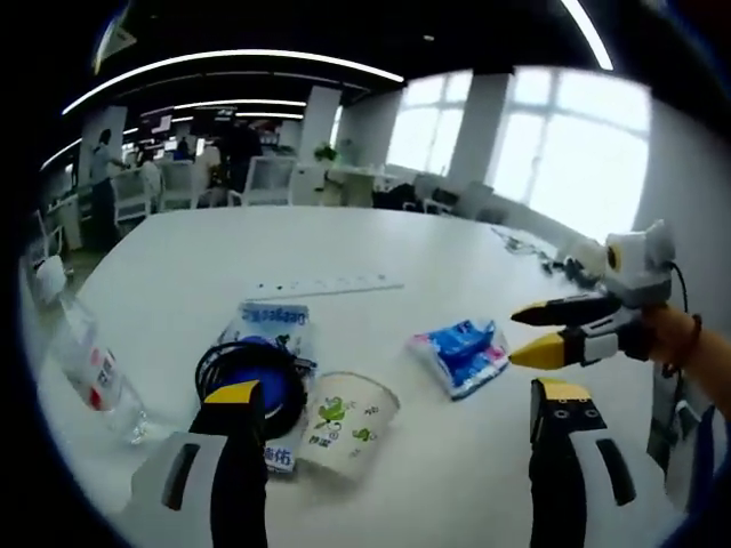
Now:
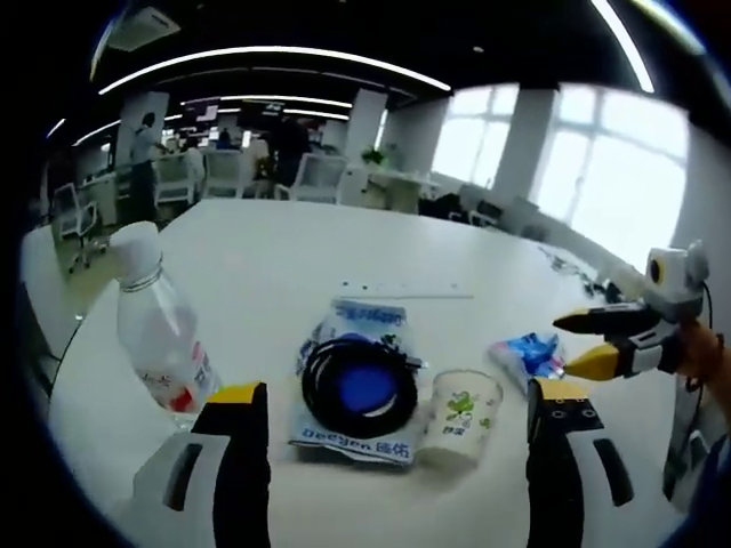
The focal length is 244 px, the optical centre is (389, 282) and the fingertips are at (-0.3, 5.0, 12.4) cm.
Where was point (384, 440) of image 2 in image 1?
[268, 445]
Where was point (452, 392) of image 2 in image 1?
[326, 397]
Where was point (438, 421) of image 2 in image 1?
[309, 429]
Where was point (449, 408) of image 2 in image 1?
[320, 415]
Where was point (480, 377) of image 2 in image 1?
[361, 381]
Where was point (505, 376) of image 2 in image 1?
[425, 371]
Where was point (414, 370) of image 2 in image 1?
[305, 372]
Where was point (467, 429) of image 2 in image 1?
[334, 441]
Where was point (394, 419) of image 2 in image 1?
[278, 424]
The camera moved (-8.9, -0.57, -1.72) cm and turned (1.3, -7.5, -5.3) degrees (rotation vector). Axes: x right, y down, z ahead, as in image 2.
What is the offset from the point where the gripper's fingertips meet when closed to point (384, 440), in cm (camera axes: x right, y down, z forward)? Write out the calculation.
Match in image 1: (268, 445)
Lens distortion: too large to triangulate
Estimated depth ≈ 17.8 cm
Right of the camera ≈ -0.4 cm
Down from the camera ≈ 13.6 cm
From the fingertips = (right, down, depth) - fingertips = (-0.4, 13.6, 17.8) - (-0.3, 5.0, 12.4) = (-0.1, 8.6, 5.4) cm
Between the fingers? no
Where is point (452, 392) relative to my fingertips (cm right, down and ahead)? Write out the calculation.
Match in image 1: (326, 397)
Lens distortion: too large to triangulate
Estimated depth ≈ 18.8 cm
Right of the camera ≈ 5.4 cm
Down from the camera ≈ 9.4 cm
From the fingertips = (right, down, depth) - fingertips = (5.4, 9.4, 18.8) - (-0.3, 5.0, 12.4) = (5.7, 4.4, 6.4) cm
Between the fingers? no
